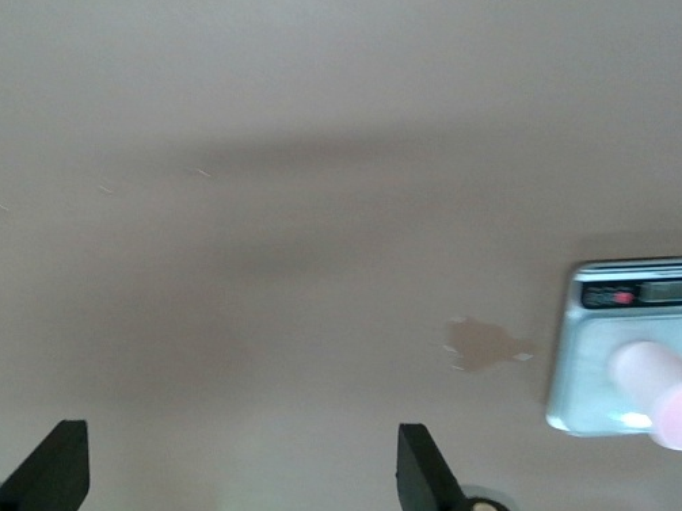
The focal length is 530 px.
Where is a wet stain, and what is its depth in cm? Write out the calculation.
Pixel: (480, 344)
Edge pixels: (447, 341), (531, 355)
Size in pixels = √((531 − 447)² + (355 − 341)²) = 85 px
Physical size ≈ 9.8 cm
Depth = focal length × physical size / size in pixels = 530 × 9.8 / 85 = 61.1 cm
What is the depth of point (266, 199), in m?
0.51
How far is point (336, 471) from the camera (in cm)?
63.4
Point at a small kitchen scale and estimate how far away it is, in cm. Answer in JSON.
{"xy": [631, 301], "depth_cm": 52.5}
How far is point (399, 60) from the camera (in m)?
0.46
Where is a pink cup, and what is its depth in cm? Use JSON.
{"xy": [667, 385], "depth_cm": 47.1}
